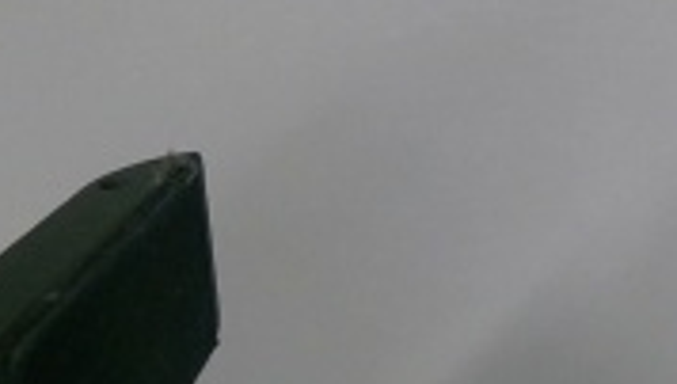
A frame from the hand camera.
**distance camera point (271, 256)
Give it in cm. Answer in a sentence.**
In camera coordinates, point (271, 256) has a depth of 17.1 cm.

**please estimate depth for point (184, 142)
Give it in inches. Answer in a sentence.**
From the viewpoint of this photo, point (184, 142) is 7.6 in away.

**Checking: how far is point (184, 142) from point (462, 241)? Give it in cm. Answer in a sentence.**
The actual distance between point (184, 142) and point (462, 241) is close to 6.9 cm.

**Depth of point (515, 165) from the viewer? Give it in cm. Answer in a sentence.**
From where the picture was taken, point (515, 165) is about 16.5 cm away.

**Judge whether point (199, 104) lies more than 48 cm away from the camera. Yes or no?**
No.

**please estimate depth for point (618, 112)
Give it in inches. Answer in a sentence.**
Point (618, 112) appears at a camera distance of 6.5 in.

